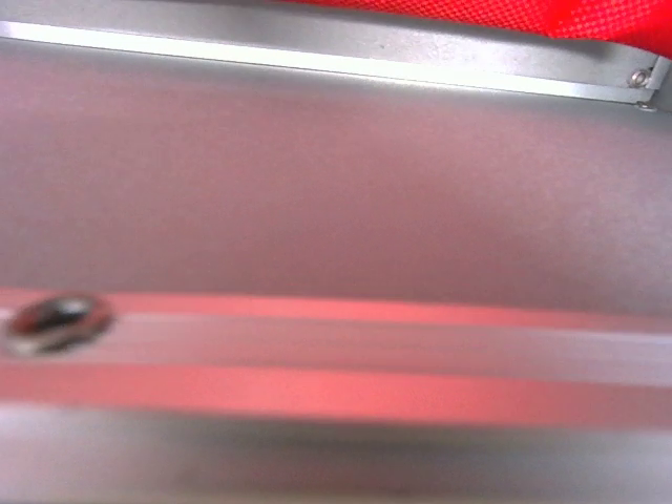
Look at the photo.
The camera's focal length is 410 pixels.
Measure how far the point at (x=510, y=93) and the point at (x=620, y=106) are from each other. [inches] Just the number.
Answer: 1.4
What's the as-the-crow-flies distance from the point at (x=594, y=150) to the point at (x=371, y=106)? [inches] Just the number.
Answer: 2.3
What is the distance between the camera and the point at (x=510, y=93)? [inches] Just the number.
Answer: 5.0
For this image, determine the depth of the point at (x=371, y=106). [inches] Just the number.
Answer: 4.3
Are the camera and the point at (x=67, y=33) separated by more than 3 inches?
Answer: Yes
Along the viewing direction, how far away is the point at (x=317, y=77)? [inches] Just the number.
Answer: 4.8
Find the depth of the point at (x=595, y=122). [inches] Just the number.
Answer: 4.7
